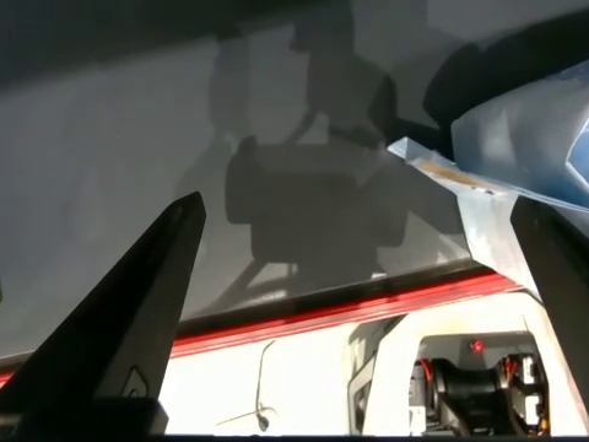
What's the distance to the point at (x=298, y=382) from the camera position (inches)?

Looks like 43.5 in.

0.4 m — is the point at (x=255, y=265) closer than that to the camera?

yes

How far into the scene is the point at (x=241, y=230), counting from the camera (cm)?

About 20.2 cm.

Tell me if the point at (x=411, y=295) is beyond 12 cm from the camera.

yes

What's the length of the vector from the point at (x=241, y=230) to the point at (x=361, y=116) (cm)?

Around 8.0 cm, point to point.

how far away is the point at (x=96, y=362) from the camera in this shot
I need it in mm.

That's 74 mm.

